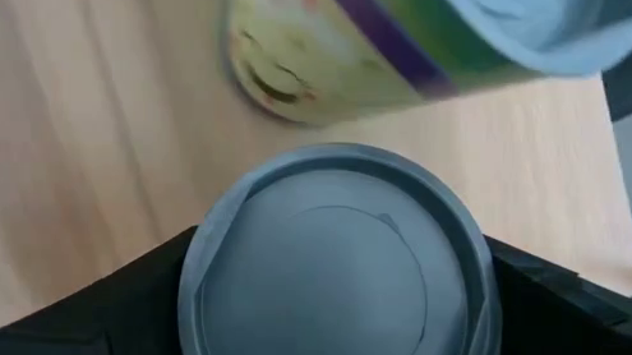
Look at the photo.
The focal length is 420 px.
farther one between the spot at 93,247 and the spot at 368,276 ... The spot at 93,247
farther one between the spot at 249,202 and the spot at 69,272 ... The spot at 69,272
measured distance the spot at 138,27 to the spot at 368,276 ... 13.3 cm
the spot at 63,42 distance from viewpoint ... 14.4 cm
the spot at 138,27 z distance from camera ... 15.6 cm
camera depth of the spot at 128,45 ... 15.4 cm
